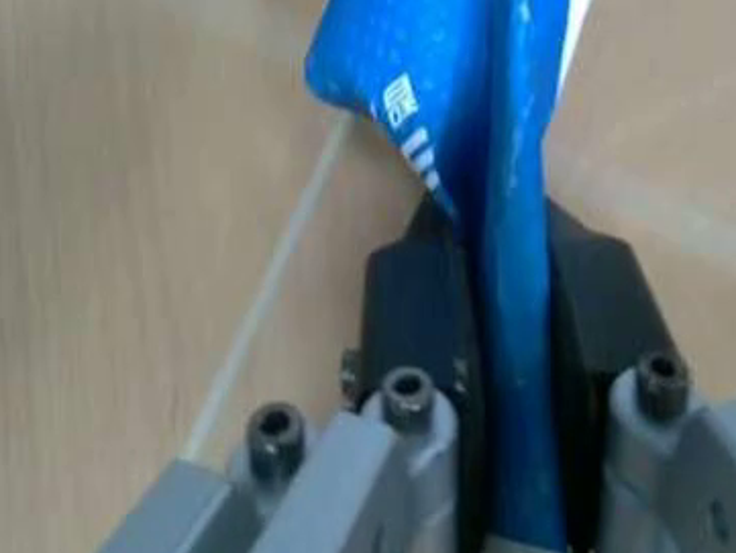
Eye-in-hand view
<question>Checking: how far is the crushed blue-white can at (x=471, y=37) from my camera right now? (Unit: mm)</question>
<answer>approx. 123 mm</answer>
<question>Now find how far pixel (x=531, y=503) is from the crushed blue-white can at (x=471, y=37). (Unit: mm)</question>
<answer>approx. 65 mm</answer>
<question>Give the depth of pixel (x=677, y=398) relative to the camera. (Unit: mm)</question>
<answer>approx. 86 mm</answer>
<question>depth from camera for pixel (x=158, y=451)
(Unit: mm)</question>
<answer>approx. 172 mm</answer>
